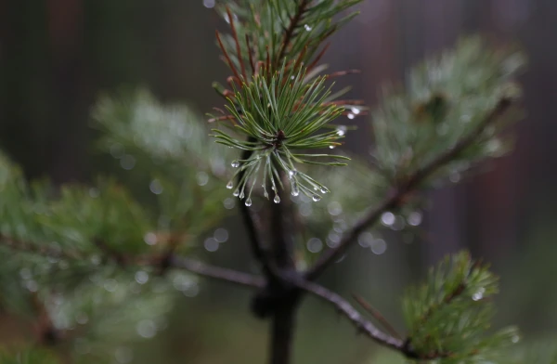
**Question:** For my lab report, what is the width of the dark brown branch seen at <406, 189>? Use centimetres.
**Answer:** 0.6 centimetres

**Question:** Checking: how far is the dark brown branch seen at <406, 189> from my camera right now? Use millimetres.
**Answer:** 385 millimetres

